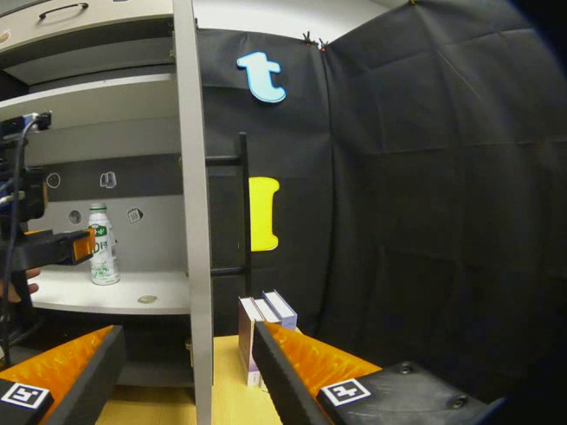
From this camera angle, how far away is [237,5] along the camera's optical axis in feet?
3.243

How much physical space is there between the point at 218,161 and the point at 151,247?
0.559 m

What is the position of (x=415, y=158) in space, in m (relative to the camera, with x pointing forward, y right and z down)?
(0.860, 0.465, -0.190)

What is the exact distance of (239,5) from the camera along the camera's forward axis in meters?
0.992

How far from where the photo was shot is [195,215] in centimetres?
16.9

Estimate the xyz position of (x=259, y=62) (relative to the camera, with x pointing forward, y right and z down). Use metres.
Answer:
(0.985, -0.047, -0.684)

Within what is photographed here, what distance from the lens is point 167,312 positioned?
41.4 cm

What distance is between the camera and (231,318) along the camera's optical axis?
3.483 feet

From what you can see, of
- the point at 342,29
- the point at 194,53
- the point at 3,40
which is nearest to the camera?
the point at 194,53

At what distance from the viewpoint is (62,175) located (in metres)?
0.541

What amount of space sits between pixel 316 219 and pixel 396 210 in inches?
13.38

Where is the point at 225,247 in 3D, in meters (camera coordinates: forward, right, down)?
(1.010, -0.212, 0.147)

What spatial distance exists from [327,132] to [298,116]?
0.148 m

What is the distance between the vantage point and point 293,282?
1152mm

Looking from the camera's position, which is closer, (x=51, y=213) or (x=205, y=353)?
(x=205, y=353)

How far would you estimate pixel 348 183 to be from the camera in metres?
1.103

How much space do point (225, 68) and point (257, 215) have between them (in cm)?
66.0

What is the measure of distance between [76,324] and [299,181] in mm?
956

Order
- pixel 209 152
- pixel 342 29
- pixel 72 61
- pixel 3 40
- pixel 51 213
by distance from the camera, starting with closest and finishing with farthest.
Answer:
pixel 3 40
pixel 72 61
pixel 51 213
pixel 209 152
pixel 342 29

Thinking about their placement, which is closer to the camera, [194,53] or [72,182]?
[194,53]

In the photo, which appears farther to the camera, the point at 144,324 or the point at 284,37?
the point at 284,37

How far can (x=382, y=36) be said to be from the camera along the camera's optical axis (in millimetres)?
823

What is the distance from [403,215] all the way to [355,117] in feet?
1.499
